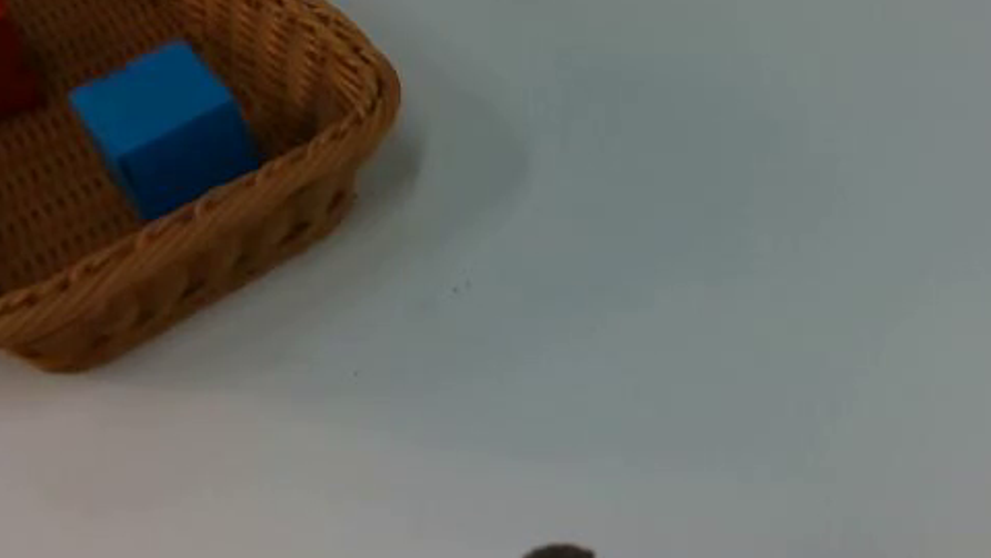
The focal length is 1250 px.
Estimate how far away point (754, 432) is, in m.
0.46
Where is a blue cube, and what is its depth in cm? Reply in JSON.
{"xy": [170, 133], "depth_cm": 48.0}
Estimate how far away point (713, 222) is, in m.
0.53
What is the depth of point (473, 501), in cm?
44.4
